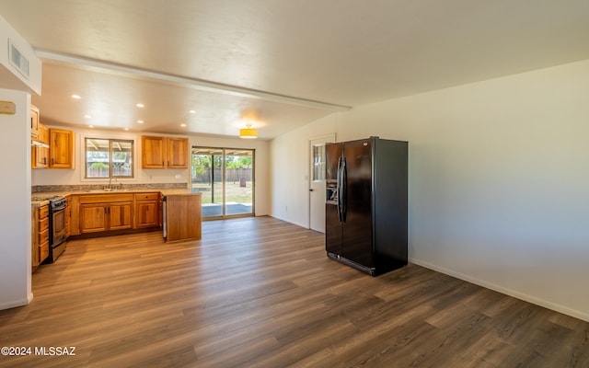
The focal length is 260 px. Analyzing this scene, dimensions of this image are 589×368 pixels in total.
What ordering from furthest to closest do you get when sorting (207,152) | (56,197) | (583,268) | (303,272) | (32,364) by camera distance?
(207,152) → (56,197) → (303,272) → (583,268) → (32,364)

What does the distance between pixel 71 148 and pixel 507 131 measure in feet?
25.1

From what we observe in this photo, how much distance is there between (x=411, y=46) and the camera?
2354 mm

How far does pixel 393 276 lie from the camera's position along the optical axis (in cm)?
349

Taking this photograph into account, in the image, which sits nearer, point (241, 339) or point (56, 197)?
point (241, 339)

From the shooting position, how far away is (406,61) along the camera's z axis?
8.80ft

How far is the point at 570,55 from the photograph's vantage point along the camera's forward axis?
7.86ft

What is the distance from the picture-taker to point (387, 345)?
6.89 ft

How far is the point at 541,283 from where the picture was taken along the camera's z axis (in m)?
2.75

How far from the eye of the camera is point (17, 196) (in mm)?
2623

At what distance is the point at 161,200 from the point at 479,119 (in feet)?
19.6

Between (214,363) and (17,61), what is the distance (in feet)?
9.45

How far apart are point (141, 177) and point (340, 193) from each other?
5.23 m

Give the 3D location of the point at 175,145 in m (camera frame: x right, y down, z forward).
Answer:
(-3.02, -0.97, 6.68)

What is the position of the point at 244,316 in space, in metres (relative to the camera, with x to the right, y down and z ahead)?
(-0.48, 1.26, 2.52)

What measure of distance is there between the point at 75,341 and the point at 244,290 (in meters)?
1.51

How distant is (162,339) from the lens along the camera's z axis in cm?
216

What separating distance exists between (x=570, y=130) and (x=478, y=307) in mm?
1949

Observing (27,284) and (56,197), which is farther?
(56,197)

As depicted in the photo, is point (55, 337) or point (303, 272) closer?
point (55, 337)

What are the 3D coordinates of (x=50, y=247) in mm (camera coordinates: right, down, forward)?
(-3598, 942, 3879)

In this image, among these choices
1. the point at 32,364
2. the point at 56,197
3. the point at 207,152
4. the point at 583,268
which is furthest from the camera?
the point at 207,152

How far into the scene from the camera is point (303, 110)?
15.9 feet
